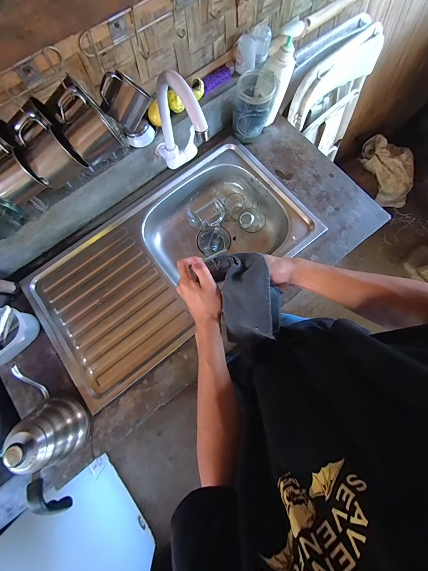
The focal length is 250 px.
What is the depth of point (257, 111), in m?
0.65
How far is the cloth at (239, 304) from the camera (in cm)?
42.9
